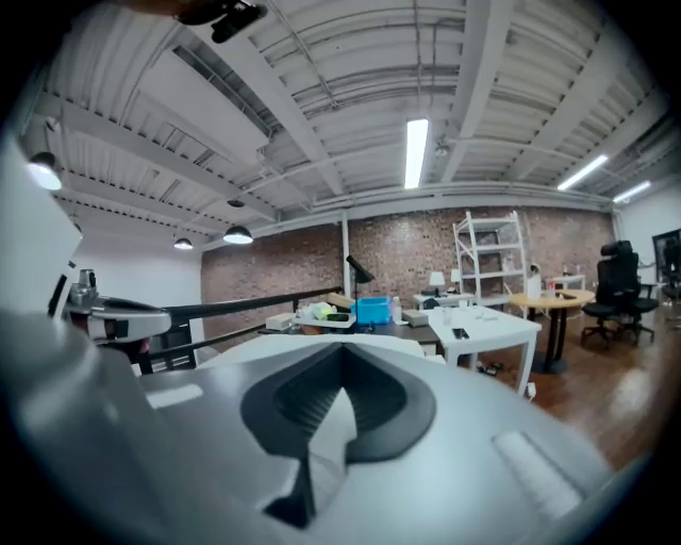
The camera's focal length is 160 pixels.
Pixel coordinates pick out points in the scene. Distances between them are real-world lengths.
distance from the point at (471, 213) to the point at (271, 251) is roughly 459.6 cm
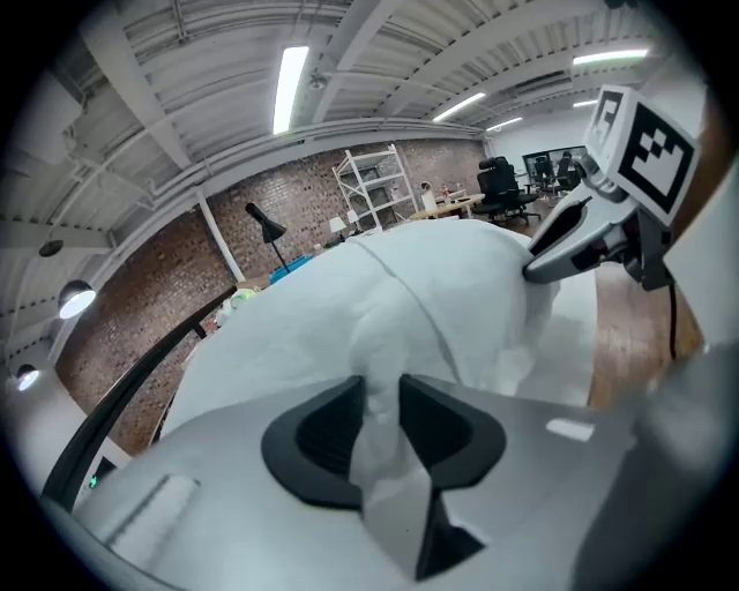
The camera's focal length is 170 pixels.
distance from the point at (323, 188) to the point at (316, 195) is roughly 18.3 cm
